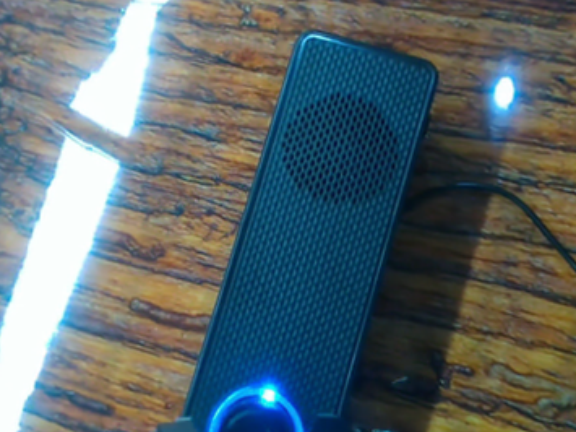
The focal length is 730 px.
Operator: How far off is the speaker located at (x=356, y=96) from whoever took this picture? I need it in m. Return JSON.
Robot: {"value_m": 0.284}
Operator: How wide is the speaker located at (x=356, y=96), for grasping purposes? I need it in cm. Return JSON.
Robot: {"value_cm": 5.6}
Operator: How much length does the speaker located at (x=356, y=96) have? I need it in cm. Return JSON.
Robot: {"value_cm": 14.3}
